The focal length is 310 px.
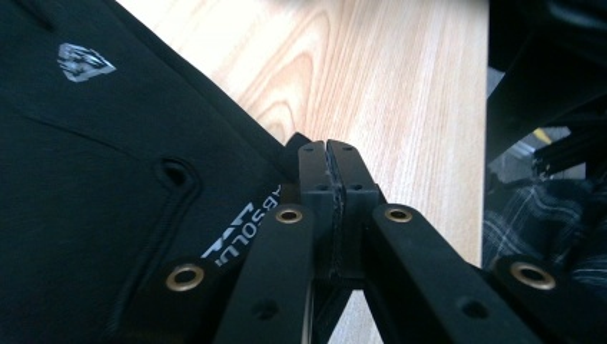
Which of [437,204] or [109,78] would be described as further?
[437,204]

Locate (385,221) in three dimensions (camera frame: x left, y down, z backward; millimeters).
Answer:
(-19, 12, -74)

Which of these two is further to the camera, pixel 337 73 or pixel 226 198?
pixel 337 73

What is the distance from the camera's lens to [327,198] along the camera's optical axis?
85mm

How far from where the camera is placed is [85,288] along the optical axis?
9.0 centimetres

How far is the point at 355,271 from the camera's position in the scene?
3.50 inches

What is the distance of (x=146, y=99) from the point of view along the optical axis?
12.3cm

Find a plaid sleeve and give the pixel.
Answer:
(531, 215)

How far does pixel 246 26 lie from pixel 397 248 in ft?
0.494

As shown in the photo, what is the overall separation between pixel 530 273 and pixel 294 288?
0.047 meters

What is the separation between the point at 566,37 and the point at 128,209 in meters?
0.335

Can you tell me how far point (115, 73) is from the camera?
12.3 centimetres

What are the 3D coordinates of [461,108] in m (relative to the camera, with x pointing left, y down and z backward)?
(-0.099, -0.040, -0.194)

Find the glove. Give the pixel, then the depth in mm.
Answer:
(108, 178), 102 mm

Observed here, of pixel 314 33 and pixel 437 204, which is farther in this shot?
pixel 314 33

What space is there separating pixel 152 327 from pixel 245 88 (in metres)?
0.122

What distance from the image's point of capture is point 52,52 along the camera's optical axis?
11.7 centimetres

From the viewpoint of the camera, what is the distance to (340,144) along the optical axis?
4.67 inches

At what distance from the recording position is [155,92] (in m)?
0.126
